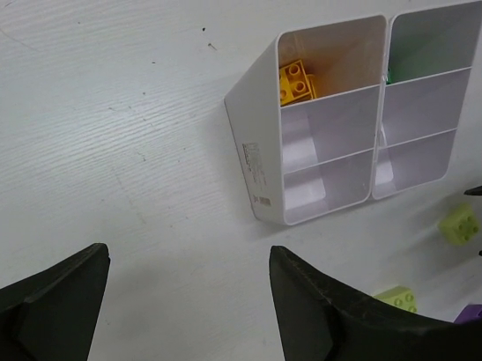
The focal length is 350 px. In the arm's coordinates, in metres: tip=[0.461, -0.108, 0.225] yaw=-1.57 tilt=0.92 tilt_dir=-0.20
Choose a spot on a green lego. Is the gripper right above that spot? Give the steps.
Green lego: pixel (459, 226)
Going straight down, the gripper lands at: (144, 233)
Gap right in the image ~ 0.382 m
Gap up in the image ~ 0.005 m
Image right, in the arm's axes = (cos(yaw), sin(yaw)) = (cos(-1.57), sin(-1.57)) = (0.001, -1.000)
Image up, in the arm's axes = (-sin(yaw), cos(yaw)) = (1.000, 0.001)
Move = gap right * image right + gap up * image up = 0.382 * (0.001, -1.000) + 0.005 * (1.000, 0.001) = (0.005, -0.382) m
Target = tip + move = (0.461, -0.108) + (0.005, -0.382) = (0.466, -0.490) m
Distance to move = sqrt(0.005**2 + (-0.382)**2) = 0.382 m
Lined up (within 0.02 m)? 0.382 >= 0.02, so no
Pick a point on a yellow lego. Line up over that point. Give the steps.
Yellow lego: pixel (398, 297)
Going straight down, the gripper lands at: (144, 233)
Gap right in the image ~ 0.295 m
Gap up in the image ~ -0.078 m
Image right, in the arm's axes = (cos(yaw), sin(yaw)) = (cos(-1.57), sin(-1.57)) = (0.001, -1.000)
Image up, in the arm's axes = (-sin(yaw), cos(yaw)) = (1.000, 0.001)
Move = gap right * image right + gap up * image up = 0.295 * (0.001, -1.000) + (-0.078) * (1.000, 0.001) = (-0.078, -0.295) m
Target = tip + move = (0.461, -0.108) + (-0.078, -0.295) = (0.383, -0.403) m
Distance to move = sqrt((-0.078)**2 + (-0.295)**2) = 0.305 m
Lined up already (within 0.02 m)? 0.305 >= 0.02, so no
